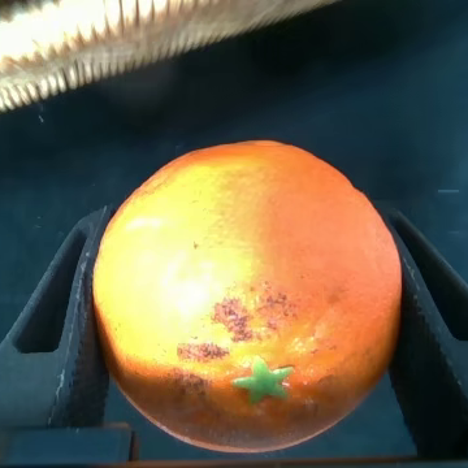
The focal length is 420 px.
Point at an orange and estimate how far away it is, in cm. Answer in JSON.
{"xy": [248, 264], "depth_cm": 7.7}
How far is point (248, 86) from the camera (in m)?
0.142
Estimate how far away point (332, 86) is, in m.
0.142
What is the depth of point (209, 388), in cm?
7.8
